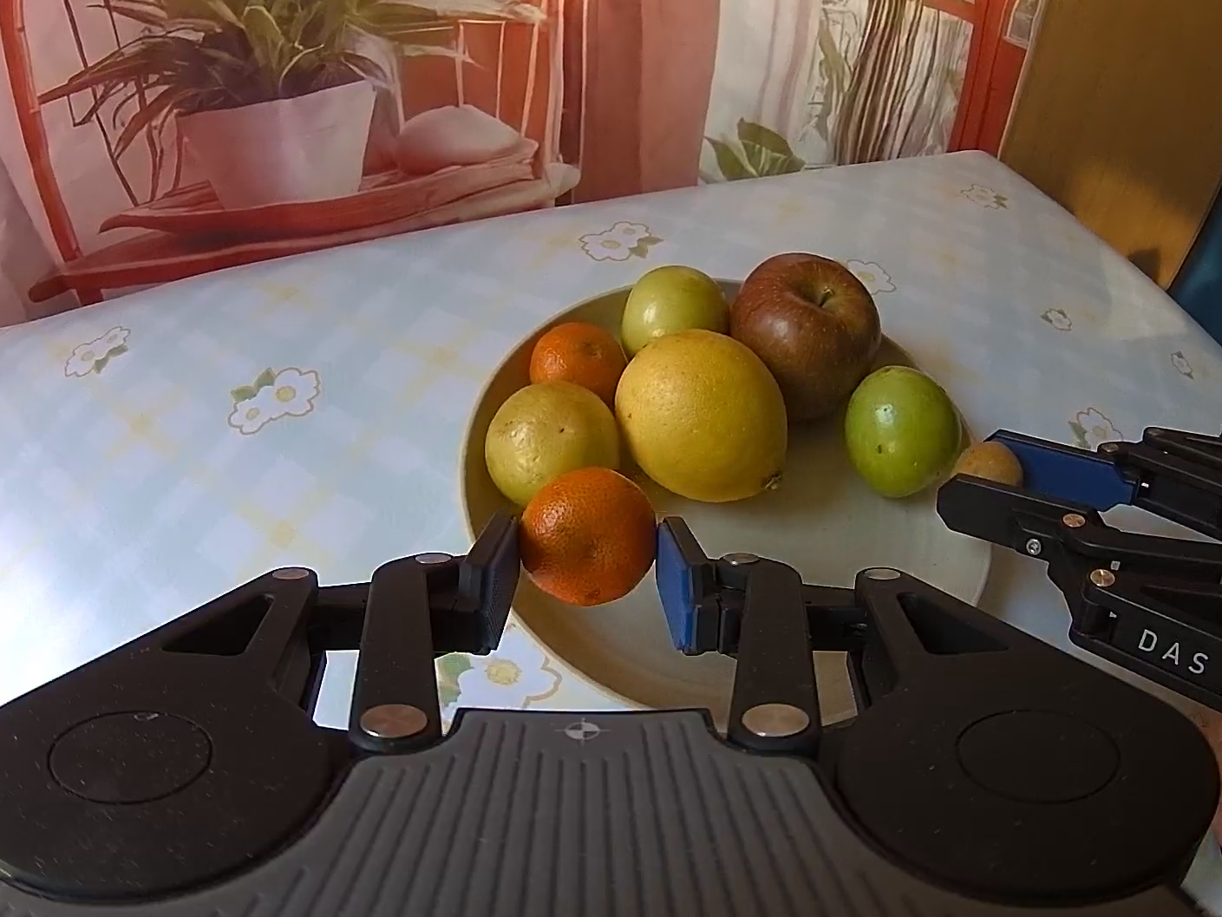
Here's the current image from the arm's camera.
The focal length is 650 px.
With the camera turning rightward, would whatever is at the centre of the current view leave the shot later or earlier than the green fruit at (x=902, y=429)? Answer: earlier
From the camera's view, does putting your hand on the right side of the lemon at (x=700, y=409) and pushing move the lemon toward the green fruit at (x=902, y=429)? Answer: no
In normalised coordinates running from -1 at the left edge to +1 at the right edge, is the red-brown apple's horizontal coordinate negative or positive? Answer: positive
